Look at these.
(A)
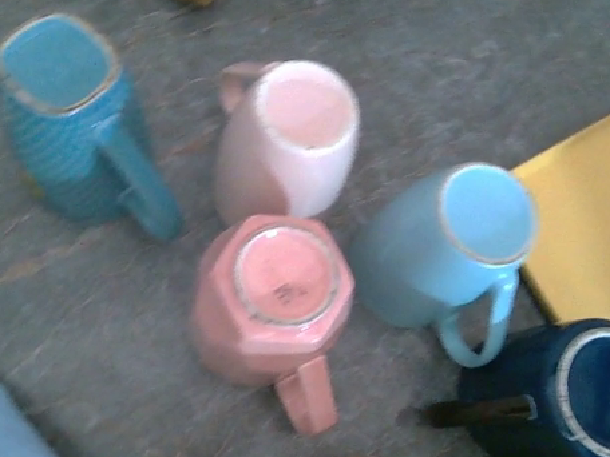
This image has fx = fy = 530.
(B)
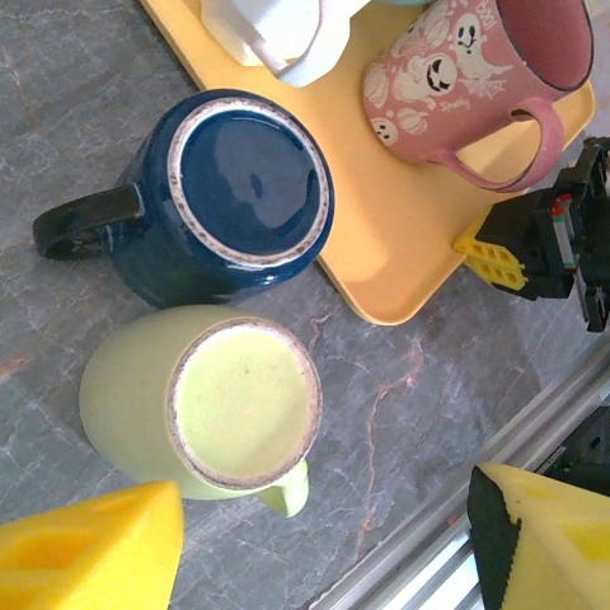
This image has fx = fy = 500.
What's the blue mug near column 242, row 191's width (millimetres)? 70 mm
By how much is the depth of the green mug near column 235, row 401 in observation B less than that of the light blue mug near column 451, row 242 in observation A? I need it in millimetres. 91 mm
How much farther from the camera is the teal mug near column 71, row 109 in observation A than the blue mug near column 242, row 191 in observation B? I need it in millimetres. 36 mm
